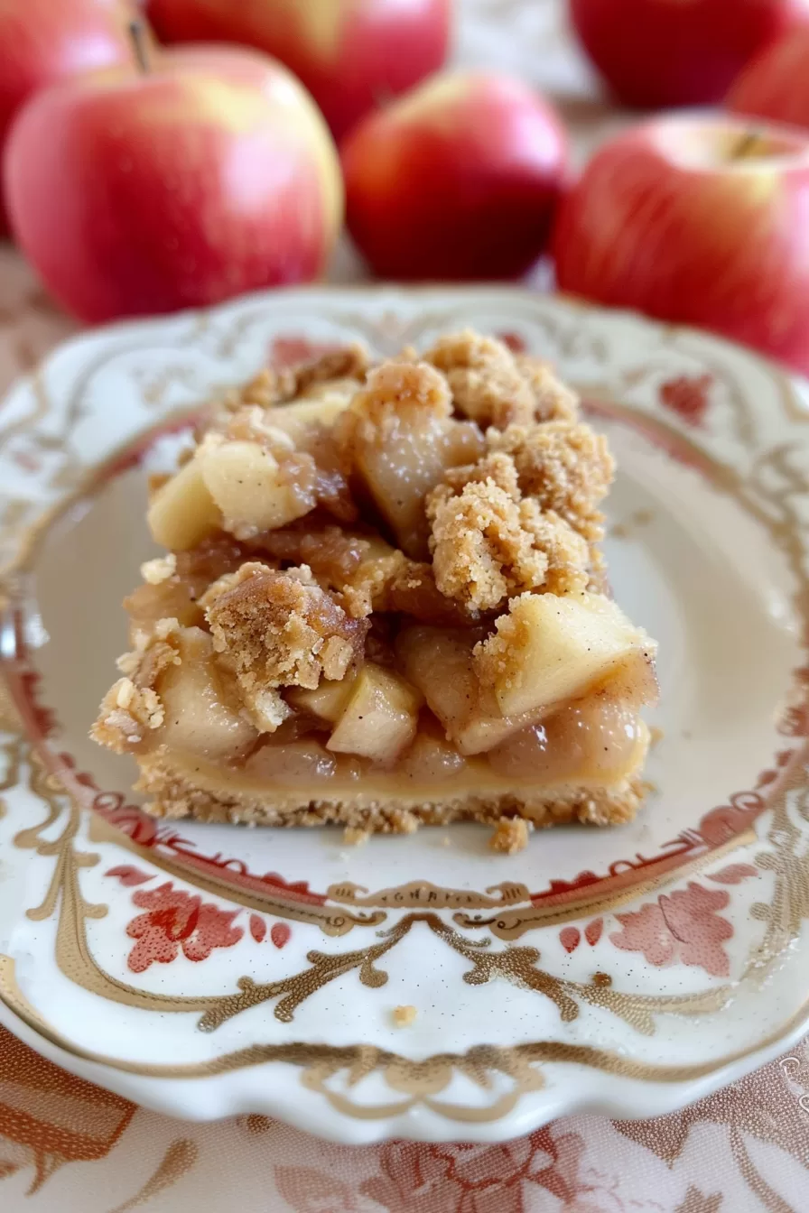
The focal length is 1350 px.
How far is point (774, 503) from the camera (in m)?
0.27
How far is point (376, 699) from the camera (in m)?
0.22
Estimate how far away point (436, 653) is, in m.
0.23
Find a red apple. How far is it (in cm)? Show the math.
Location: (455, 179)
Edges: (353, 235), (559, 123)
Size in pixels = √((559 − 353)² + (235 − 123)²) = 234 px
Physical size ≈ 6.2 cm
Distance = focal length × physical size ÷ size in pixels = 1350 × 6.2 ÷ 234 = 35.8 cm
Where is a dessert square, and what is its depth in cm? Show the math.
Location: (388, 608)
Edges: (122, 671), (601, 554)
Size in pixels = √((601 − 122)² + (671 − 554)²) = 493 px
Physical size ≈ 8.3 cm
Distance = focal length × physical size ÷ size in pixels = 1350 × 8.3 ÷ 493 = 22.7 cm
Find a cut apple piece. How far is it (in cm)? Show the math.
Location: (555, 649)
Edges: (478, 674), (632, 624)
Size in pixels = √((632 − 478)² + (674 − 624)²) = 162 px
Physical size ≈ 2.6 cm
Distance = focal length × physical size ÷ size in pixels = 1350 × 2.6 ÷ 162 = 21.7 cm
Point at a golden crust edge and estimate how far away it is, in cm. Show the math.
Location: (391, 810)
Edges: (151, 802), (638, 806)
Size in pixels = √((638 − 151)² + (806 − 802)²) = 487 px
Physical size ≈ 8.2 cm
Distance = focal length × physical size ÷ size in pixels = 1350 × 8.2 ÷ 487 = 22.7 cm
